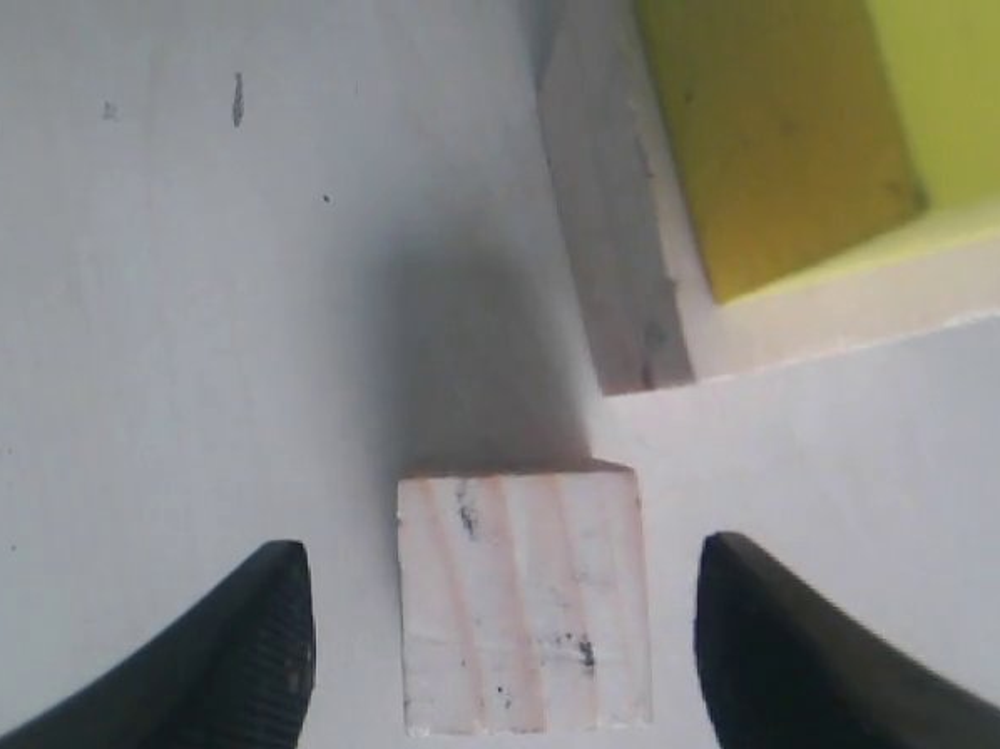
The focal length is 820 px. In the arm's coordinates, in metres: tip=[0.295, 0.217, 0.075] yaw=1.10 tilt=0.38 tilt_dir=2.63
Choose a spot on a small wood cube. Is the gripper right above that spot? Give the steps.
Small wood cube: at (525, 636)
Spot straight below the gripper: (497, 551)
Offset right in the image ≈ 0.005 m
Offset up in the image ≈ -0.015 m
Image right, in the arm's axes = (cos(yaw), sin(yaw)) = (cos(1.10), sin(1.10)) = (0.454, 0.891)
Image up, in the arm's axes = (-sin(yaw), cos(yaw)) = (-0.891, 0.454)
Move = offset right * image right + offset up * image up = 0.005 * (0.454, 0.891) + (-0.015) * (-0.891, 0.454) = (0.016, -0.002) m
Goal = tip + move = (0.295, 0.217) + (0.016, -0.002) = (0.311, 0.215) m
Length of the move = sqrt(0.016^2 + (-0.002)^2) = 0.016 m
Lined up (within 0.02 m)? 0.016 < 0.02, so yes
